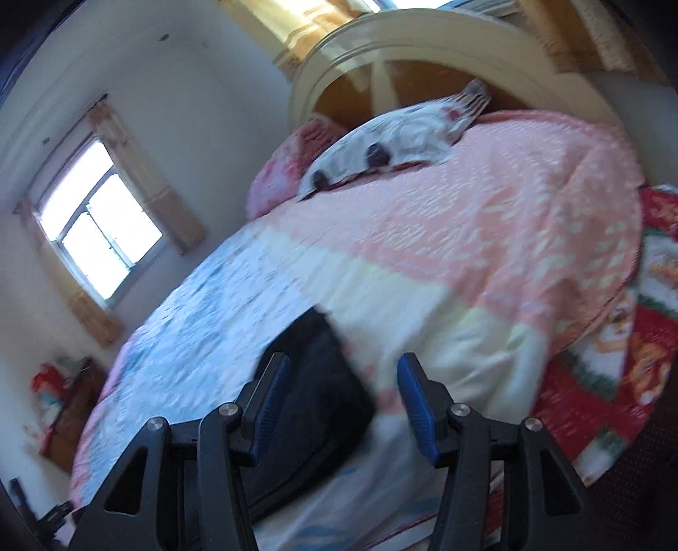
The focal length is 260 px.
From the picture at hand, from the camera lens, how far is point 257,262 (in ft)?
1.965

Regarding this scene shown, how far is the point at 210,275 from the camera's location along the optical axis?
852 mm

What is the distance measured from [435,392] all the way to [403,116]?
1.781ft

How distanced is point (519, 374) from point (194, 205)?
2.416 metres

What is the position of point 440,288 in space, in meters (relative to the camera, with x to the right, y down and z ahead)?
(0.056, -0.002, 0.140)

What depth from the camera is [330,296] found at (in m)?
0.241

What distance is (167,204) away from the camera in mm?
1736

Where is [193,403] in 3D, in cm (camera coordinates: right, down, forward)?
(-19.8, 15.0, 28.5)

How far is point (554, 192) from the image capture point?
0.386ft

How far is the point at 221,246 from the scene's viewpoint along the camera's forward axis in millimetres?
1292

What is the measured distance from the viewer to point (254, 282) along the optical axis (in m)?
0.514

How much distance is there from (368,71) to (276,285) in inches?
32.35

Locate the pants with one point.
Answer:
(313, 381)

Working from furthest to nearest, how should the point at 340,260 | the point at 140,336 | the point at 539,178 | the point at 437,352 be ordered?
1. the point at 140,336
2. the point at 340,260
3. the point at 539,178
4. the point at 437,352

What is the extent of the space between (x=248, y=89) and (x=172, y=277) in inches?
68.25

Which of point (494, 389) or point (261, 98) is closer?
point (494, 389)

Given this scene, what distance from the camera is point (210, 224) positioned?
2.035 m

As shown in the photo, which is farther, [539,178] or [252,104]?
[252,104]
